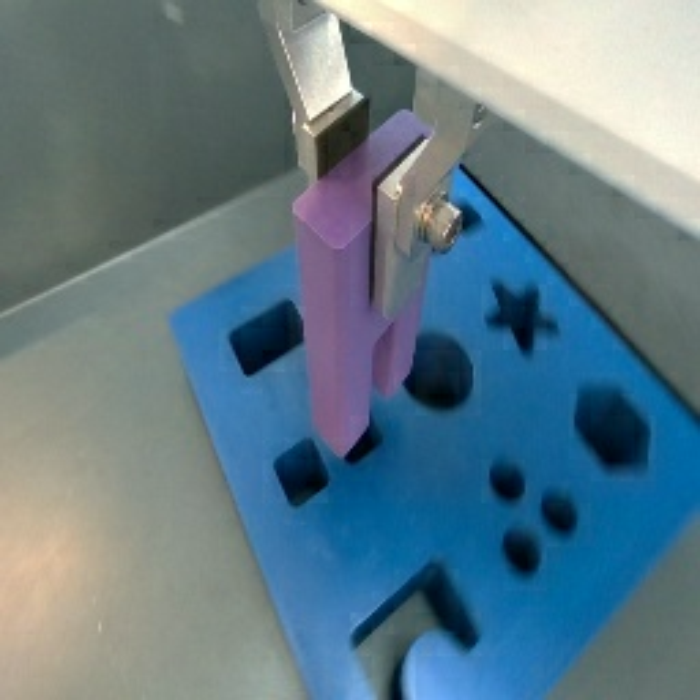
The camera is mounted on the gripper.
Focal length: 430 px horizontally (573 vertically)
What's the depth of pixel [660, 329] in this frame? Approximately 30.2 centimeters
Distance from camera: which is greater, pixel [375, 619] or pixel [200, 280]? Pixel [200, 280]
What's the distance from my viewpoint to pixel [512, 45]? Approximately 6.8 centimeters
Judge whether pixel [315, 419] lies more than 9 centimeters away from the camera. Return a boolean. True
